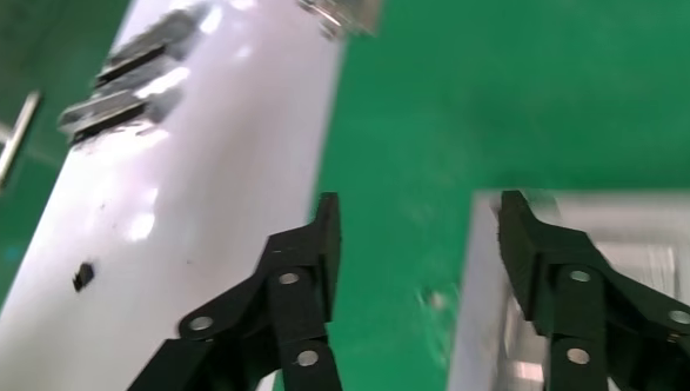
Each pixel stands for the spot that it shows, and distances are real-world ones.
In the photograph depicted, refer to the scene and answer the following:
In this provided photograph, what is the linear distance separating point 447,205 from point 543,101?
0.074m

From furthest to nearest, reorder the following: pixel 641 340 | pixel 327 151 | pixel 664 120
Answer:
pixel 327 151 → pixel 664 120 → pixel 641 340

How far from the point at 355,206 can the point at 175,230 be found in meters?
0.136

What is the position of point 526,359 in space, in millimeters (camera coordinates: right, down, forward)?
(75, 68, 207)

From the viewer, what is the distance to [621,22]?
10.05 inches

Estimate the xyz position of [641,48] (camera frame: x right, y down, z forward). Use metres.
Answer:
(0.148, -0.073, 0.244)

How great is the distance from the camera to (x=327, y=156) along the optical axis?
0.314 metres

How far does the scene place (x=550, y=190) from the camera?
23.6 cm

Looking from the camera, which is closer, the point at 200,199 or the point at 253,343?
the point at 253,343

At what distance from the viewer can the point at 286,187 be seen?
31.9 cm

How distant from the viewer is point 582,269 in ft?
0.376

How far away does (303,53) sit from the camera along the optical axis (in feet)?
1.203

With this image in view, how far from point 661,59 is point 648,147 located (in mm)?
49

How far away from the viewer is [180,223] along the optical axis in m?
0.353

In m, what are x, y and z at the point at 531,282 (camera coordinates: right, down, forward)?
(0.048, 0.022, 0.127)

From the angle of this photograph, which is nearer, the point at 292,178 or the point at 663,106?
the point at 663,106

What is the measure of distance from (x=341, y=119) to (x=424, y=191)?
8.2cm

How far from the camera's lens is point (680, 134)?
218mm

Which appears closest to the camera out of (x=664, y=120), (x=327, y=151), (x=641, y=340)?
(x=641, y=340)

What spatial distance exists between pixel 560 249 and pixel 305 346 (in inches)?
2.70

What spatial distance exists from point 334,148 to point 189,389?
23.2cm

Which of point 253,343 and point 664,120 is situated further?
point 664,120

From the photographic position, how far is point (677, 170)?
21.2 cm
